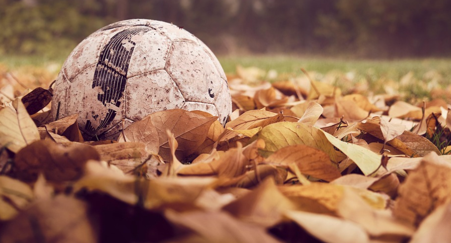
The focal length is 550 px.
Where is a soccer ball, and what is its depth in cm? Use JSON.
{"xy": [137, 77], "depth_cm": 65.2}
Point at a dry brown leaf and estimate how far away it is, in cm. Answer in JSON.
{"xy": [144, 188], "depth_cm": 44.8}
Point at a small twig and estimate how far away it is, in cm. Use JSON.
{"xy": [311, 81], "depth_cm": 89.9}
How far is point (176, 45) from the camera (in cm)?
68.6
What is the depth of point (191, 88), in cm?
67.4
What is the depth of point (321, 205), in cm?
47.8
